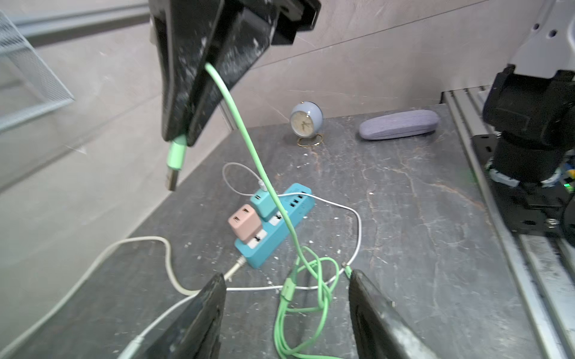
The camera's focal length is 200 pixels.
Should the end effector go left or right so it's aligned with the pink charger?
Answer: Left
Suppose you drive the end effector forward by 0.08 m. Would you still come up short of the pink charger?
Answer: Yes
